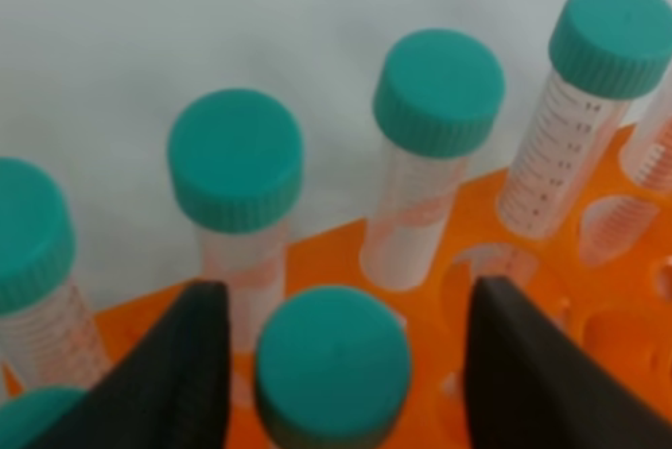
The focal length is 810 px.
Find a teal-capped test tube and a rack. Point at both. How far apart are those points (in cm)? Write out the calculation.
Teal-capped test tube: at (333, 363), depth ≈ 10.2 cm
Rack: at (645, 324), depth ≈ 20.1 cm
Difference in the image plane ≈ 7.9 cm
Depth difference = 20.1 − 10.2 = 9.9 cm
Total distance = √(difference in the image plane² + depth difference²) = √(7.9² + 9.9²) = 12.7 cm
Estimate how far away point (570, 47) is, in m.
0.148
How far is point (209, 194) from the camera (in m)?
0.121
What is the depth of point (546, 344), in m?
0.096
